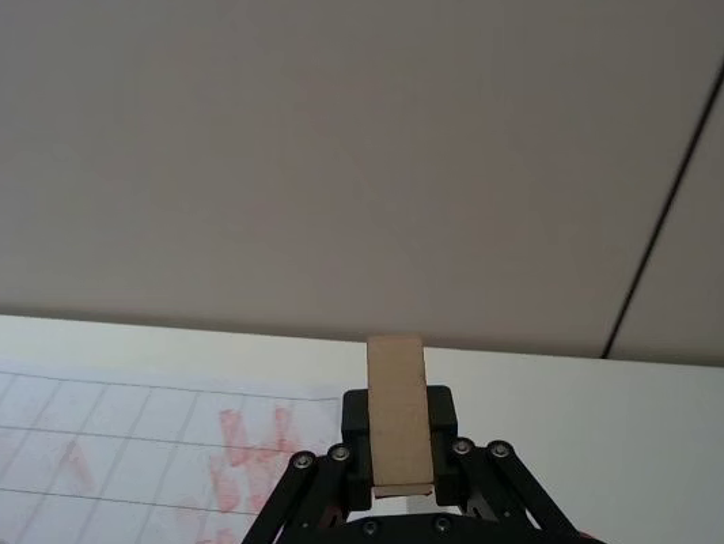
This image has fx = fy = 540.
(1) How much more depth does point column 189, row 381 have than point column 663, row 138?
Solution: 10.8 cm
(2) Is point column 548, row 210 nearer to the point the photo was taken from than point column 356, row 529?
Solution: no
(3) How far would I have to move to get from point column 103, row 397 to point column 663, row 138 in a straight line?
Solution: 35.9 cm
(4) Along the viewing direction, how far away is point column 18, row 233?
Solution: 35.9 cm
(5) Please tell me the depth of point column 103, row 397 as seen from the camera.
Solution: 35.1 cm
(6) What distance separates point column 587, row 343 from the camera?
Solution: 35.8 cm
(7) Measure the straight-line distance from point column 18, row 233 to point column 356, row 529.
Solution: 34.3 cm
